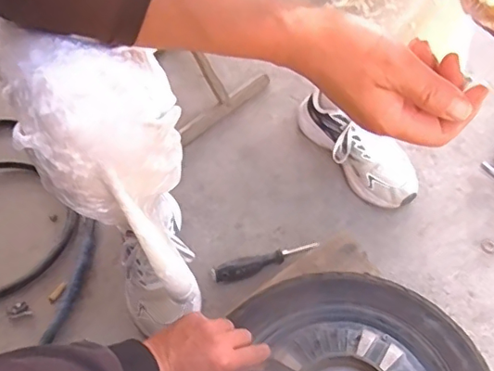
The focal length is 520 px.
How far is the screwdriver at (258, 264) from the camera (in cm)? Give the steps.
Edges: (212, 275), (319, 244)
Physical size across the line of sight: about 17.6 cm
Size in the image = sqrt((319 - 212)^2 + (275 - 244)^2) = 111 px
Distance from the camera = focal length * physical size / size in the image = 520 * 17.6 / 111 = 82.5 cm
